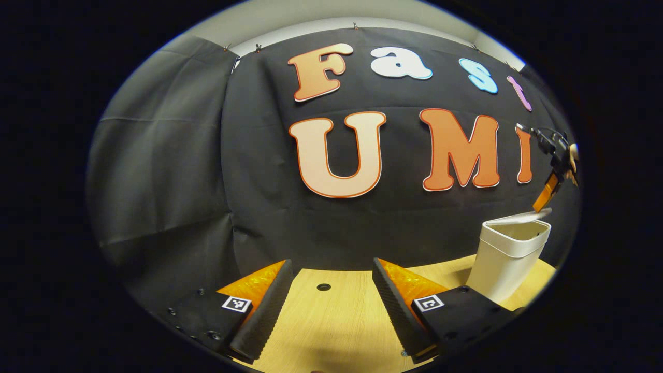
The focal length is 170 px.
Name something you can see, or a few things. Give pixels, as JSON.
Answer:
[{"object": "table", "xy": [331, 321]}, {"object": "white desktop bin", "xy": [510, 258]}]

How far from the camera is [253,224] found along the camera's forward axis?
0.537 m

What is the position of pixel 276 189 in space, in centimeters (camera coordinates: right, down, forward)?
(-20.1, 0.4, 59.4)

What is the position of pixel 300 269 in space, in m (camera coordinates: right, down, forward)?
(-0.130, 0.392, 0.630)

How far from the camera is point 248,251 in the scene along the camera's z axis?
517 millimetres

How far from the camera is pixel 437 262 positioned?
1.752ft

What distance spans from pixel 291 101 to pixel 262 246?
0.657 metres

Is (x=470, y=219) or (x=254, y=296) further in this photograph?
(x=470, y=219)

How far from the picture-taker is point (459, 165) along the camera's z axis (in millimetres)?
429

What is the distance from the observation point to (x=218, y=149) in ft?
1.714

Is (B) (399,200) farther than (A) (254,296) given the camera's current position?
Yes

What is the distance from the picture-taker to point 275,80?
0.588 meters

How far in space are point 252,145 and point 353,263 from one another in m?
0.650

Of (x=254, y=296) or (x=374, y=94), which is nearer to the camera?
(x=254, y=296)

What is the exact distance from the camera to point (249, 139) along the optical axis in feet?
1.884

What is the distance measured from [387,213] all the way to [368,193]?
0.347 feet

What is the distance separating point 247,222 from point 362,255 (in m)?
0.444

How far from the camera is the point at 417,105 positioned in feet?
1.481
